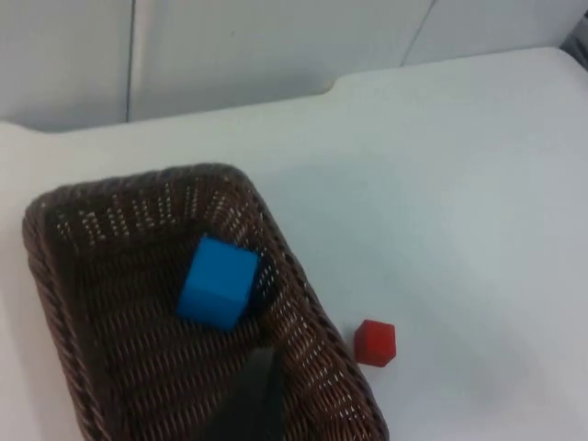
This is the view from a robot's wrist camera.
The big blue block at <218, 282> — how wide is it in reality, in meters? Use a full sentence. To grasp the big blue block at <218, 282>, the gripper must open about 0.051 meters.
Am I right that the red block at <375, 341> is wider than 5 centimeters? No.
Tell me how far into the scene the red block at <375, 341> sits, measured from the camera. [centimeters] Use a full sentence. Seen from the camera, the red block at <375, 341> lies at a depth of 49.3 centimeters.
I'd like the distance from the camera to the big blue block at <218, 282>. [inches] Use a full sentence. Seen from the camera, the big blue block at <218, 282> lies at a depth of 17.3 inches.
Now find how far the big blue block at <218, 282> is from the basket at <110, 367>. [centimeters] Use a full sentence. Measured point to point, the basket at <110, 367> and the big blue block at <218, 282> are 10.4 centimeters apart.
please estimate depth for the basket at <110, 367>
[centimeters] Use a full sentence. The z-distance from the camera to the basket at <110, 367> is 43.5 centimeters.
